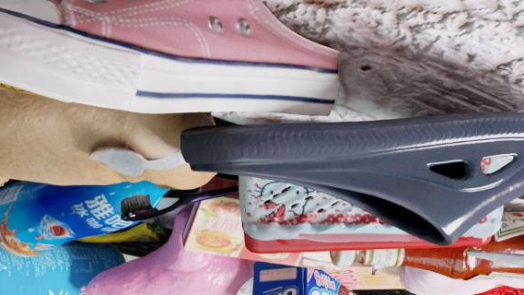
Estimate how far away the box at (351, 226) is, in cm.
66.4
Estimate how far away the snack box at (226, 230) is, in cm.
75.0
